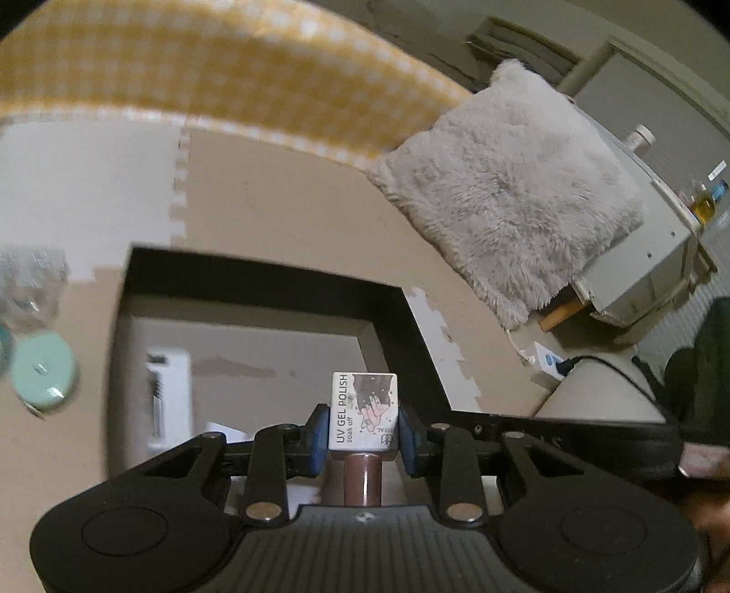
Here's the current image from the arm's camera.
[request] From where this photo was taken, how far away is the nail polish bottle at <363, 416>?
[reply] about 5.4 inches
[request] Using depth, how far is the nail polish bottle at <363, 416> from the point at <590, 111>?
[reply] about 68.9 inches
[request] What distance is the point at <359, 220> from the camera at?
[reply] about 17.2 inches
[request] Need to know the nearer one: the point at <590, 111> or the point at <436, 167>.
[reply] the point at <436, 167>
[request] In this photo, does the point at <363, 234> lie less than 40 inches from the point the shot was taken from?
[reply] yes
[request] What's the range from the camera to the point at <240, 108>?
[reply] about 14.9 inches
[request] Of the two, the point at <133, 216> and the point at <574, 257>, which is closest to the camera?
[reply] the point at <133, 216>
